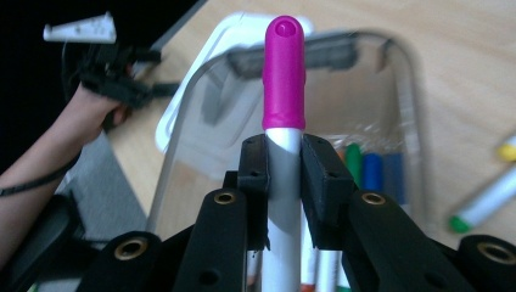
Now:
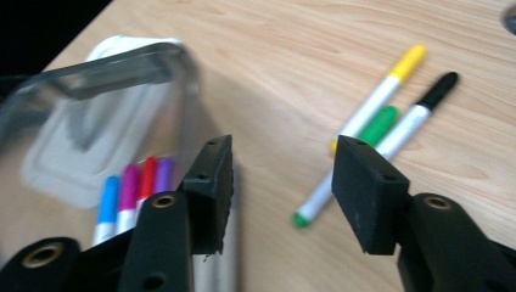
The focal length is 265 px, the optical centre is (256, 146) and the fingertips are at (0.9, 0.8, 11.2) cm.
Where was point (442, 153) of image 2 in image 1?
out of view
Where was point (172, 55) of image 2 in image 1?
[375, 43]
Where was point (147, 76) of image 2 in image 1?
[336, 60]
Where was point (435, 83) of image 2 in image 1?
out of view
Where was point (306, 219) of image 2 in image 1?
[469, 225]
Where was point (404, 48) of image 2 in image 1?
out of view
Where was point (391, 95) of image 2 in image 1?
out of view
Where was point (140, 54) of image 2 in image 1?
[340, 40]
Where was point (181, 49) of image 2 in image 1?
[389, 39]
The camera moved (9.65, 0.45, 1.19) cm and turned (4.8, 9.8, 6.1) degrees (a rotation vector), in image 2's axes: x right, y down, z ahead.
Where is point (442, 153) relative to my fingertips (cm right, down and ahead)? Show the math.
In image 1: out of view, so can't triangulate
Depth: about 21.9 cm
Right of the camera = (x - centre x) * depth / focal length = (442 - 256) * 21.9 / 265 = 15.4 cm
Down from the camera = (y - centre y) * depth / focal length = (153 - 146) * 21.9 / 265 = 0.6 cm
From the fingertips = (right, down, depth) - fingertips = (15.4, 0.6, 21.9) - (0.9, 0.8, 11.2) = (14.5, -0.2, 10.7) cm
Between the fingers? no
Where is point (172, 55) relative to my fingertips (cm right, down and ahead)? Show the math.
In image 1: (375, 43)
Lens distortion: small
Corrected for the turn = (375, 43) rotated by (-4.8, -9.8, -6.1) degrees = (312, 64)
Disparity in x = 312 - 172 = 140 px
Pixels from centre = 312 - 256 = 56 px
Depth = (focal length * move right - pixels from centre * move ahead) / disparity = (265 * 9.65 - 56 * 1.19) / 140 = (2557.25 - 66.64) / 140 = 2490.61 / 140 = 17.8 cm
Right of the camera = (x - centre x) * depth / focal length = (172 - 256) * 17.8 / 265 = -5.6 cm
Down from the camera = (y - centre y) * depth / focal length = (55 - 146) * 17.8 / 265 = -6.1 cm
From the fingertips = (right, down, depth) - fingertips = (-5.6, -6.1, 17.8) - (0.9, 0.8, 11.2) = (-6.5, -6.9, 6.6) cm
Between the fingers? no
